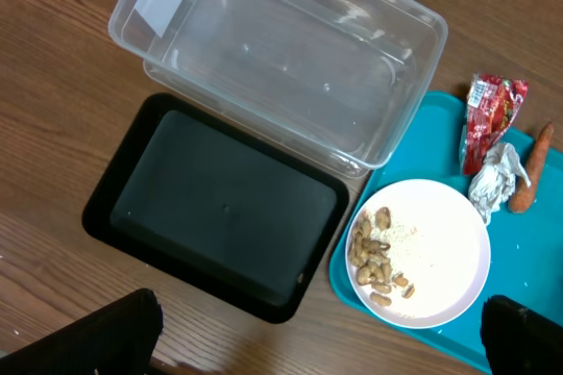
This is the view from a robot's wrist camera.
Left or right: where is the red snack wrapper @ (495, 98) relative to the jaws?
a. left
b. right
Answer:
b. right
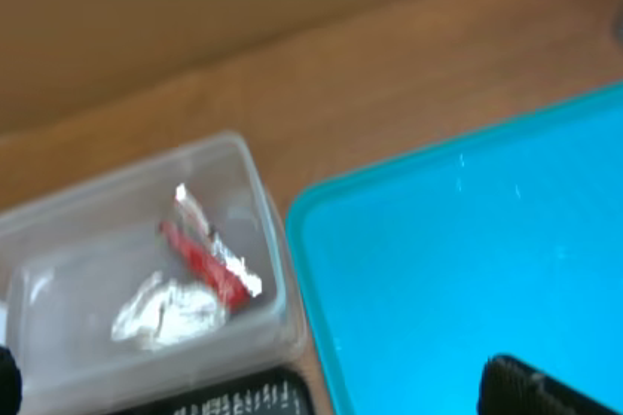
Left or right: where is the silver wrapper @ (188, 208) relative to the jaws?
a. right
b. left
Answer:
b. left
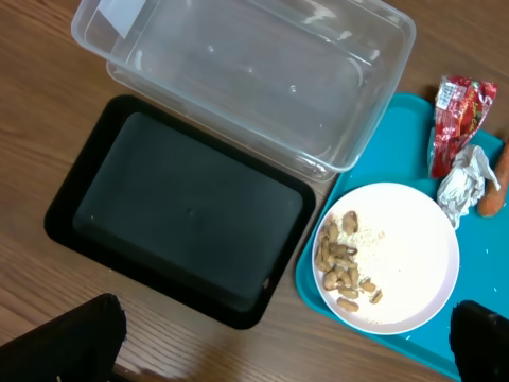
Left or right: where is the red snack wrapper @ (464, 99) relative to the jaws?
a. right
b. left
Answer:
a. right
